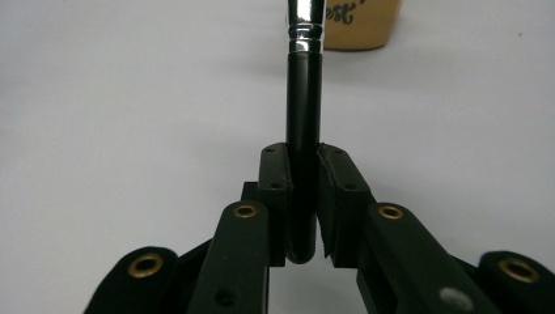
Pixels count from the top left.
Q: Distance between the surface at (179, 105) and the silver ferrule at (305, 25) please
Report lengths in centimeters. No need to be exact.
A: Straight line: 15 centimeters.
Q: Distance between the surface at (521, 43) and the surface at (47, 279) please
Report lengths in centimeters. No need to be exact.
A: Straight line: 31 centimeters.
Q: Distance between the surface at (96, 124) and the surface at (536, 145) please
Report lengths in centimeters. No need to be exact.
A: Straight line: 28 centimeters.
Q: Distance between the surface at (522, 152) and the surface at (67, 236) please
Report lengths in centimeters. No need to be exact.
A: Straight line: 25 centimeters.
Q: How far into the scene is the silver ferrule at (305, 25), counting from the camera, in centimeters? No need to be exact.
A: It's roughly 8 centimeters from the lens.
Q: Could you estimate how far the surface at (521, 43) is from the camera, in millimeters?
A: I'd say 178 millimeters.
